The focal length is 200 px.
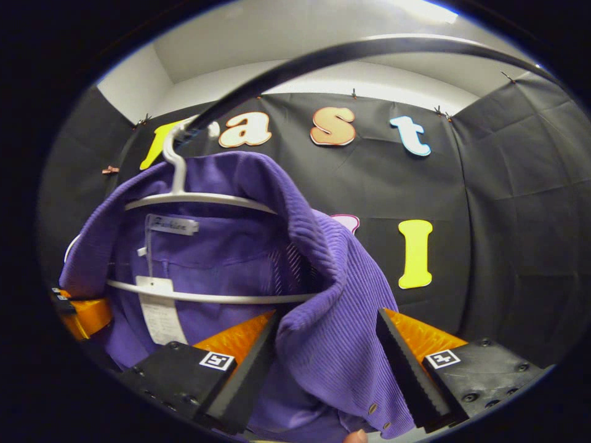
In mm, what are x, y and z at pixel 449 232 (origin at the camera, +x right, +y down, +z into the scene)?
(627, 48, 637)

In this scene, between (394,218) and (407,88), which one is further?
(407,88)

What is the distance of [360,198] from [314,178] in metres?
0.185

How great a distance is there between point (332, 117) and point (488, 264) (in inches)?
40.76

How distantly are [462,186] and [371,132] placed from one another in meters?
0.535

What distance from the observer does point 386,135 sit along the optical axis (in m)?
0.747

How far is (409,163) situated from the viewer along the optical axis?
71.2cm

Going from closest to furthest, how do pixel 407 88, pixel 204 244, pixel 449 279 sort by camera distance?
pixel 204 244 → pixel 449 279 → pixel 407 88

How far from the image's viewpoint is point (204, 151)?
2.431ft

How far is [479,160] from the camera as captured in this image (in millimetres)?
626

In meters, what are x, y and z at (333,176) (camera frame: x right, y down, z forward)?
(0.137, -0.189, 0.700)

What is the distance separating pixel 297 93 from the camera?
819mm

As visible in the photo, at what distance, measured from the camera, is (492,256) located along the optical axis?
517 mm

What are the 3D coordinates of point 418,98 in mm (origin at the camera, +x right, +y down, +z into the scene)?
(812, -1012, 936)

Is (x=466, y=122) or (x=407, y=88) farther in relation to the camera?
(x=407, y=88)

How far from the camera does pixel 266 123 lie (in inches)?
30.24

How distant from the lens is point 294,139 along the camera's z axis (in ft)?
2.438

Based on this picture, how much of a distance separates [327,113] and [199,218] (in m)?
0.859

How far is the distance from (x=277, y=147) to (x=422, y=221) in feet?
2.162

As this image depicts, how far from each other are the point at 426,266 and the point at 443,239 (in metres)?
0.155

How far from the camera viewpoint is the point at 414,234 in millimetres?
637

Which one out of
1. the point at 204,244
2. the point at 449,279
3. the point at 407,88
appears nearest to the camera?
the point at 204,244
